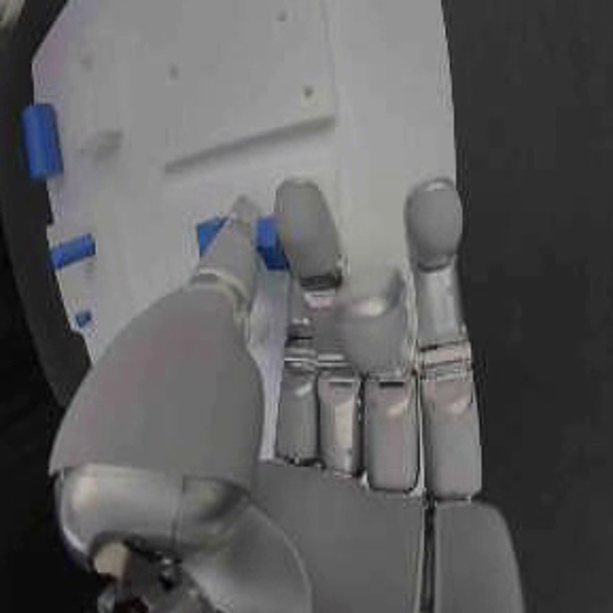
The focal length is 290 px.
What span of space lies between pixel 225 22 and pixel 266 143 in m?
0.056

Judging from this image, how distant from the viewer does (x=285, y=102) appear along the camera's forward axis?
117mm

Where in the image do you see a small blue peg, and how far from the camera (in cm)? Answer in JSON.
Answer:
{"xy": [270, 244], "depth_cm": 12.5}

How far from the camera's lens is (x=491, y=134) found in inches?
3.88

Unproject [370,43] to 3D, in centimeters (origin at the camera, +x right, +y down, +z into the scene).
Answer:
(3.0, -8.9, 10.1)

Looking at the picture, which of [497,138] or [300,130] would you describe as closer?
[497,138]

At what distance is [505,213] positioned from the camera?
10.7 centimetres

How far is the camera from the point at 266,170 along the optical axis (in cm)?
13.5

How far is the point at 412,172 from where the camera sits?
0.114 m

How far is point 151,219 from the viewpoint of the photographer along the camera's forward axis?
17.4 centimetres

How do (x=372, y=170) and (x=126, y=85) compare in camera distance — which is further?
(x=126, y=85)

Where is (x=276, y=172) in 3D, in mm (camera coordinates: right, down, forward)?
(-14, -52, 134)

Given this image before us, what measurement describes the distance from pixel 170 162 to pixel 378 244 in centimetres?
12.3

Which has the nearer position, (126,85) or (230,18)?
(230,18)

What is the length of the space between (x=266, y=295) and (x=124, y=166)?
133mm

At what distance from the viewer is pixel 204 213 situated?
0.509 ft

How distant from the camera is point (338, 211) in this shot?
5.14 inches

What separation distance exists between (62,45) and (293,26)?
9.39 inches
